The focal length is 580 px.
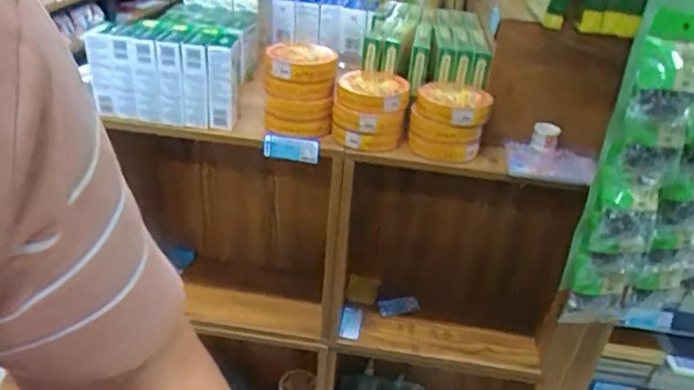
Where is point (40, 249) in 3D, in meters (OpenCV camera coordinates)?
(-0.120, 0.021, 0.227)

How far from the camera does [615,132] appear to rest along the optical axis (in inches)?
28.21

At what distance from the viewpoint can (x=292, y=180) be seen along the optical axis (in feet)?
3.534

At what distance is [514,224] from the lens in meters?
0.891

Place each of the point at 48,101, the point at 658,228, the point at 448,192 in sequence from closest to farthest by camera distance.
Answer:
the point at 48,101, the point at 658,228, the point at 448,192

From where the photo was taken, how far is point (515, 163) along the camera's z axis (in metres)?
0.862

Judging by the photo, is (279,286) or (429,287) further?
(279,286)

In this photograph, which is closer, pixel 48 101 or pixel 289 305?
pixel 48 101

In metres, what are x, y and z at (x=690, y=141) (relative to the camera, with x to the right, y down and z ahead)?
(0.411, -0.064, 0.693)

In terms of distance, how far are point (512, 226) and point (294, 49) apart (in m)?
0.429

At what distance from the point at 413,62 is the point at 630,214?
0.400 meters

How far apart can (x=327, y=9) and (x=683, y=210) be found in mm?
828

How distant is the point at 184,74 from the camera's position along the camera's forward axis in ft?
2.785

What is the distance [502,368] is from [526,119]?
44.0cm

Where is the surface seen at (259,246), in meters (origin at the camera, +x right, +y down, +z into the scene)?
(-0.178, 0.105, 1.178)

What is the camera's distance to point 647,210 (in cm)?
79.2

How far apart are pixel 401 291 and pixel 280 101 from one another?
0.482 metres

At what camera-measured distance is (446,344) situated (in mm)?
1076

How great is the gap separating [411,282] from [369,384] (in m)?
0.348

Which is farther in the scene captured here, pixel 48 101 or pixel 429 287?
pixel 429 287

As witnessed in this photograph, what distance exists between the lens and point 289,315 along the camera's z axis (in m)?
1.109

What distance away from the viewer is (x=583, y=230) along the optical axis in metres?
0.846

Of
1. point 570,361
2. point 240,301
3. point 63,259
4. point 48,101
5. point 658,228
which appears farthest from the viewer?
point 240,301
